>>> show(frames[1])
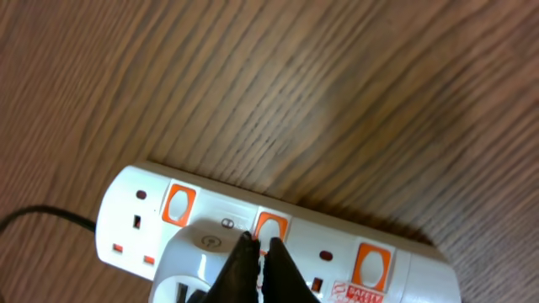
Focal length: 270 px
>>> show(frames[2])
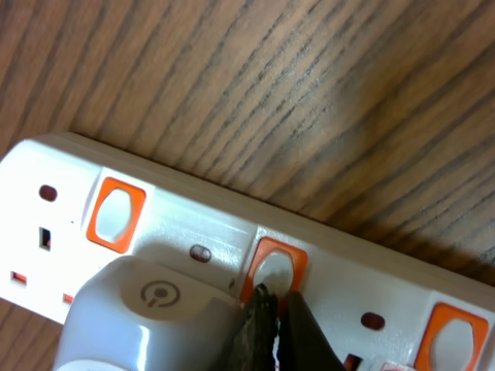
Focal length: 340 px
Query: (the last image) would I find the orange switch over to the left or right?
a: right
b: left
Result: b
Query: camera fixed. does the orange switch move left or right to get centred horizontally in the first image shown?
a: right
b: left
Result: b
